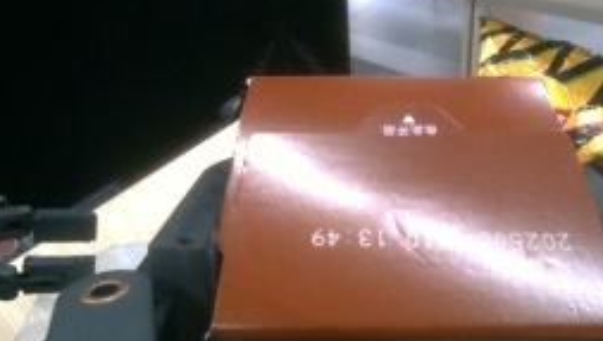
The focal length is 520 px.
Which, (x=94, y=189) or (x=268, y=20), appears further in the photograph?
(x=268, y=20)

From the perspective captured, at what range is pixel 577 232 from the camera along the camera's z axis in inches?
2.73

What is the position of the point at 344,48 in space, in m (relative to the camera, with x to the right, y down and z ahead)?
(0.133, -0.370, 1.560)

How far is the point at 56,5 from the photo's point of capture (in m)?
1.162

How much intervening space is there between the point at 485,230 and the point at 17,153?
133.6 cm

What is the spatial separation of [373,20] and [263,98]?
8.330 feet

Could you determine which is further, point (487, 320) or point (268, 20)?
point (268, 20)

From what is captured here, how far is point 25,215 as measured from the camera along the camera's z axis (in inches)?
14.61

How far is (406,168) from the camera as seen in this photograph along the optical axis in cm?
8.0

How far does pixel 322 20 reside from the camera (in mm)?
1547

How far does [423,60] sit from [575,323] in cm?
216.4

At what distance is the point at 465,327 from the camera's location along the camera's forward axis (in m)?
0.063

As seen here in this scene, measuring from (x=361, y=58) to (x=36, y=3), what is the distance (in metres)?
1.349

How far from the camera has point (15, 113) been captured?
1187mm

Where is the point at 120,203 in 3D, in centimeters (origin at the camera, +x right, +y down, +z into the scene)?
(-20.0, 3.7, 59.8)

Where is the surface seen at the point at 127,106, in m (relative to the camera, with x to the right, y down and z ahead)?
(-0.451, -0.169, 1.393)

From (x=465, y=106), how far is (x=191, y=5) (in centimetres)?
143.4

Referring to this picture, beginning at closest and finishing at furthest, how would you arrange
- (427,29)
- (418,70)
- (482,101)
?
(482,101), (418,70), (427,29)

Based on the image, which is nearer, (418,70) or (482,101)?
(482,101)

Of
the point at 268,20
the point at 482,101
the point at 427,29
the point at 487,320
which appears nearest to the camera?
the point at 487,320

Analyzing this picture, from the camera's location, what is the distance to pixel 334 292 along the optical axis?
0.221ft

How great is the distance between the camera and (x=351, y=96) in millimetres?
92
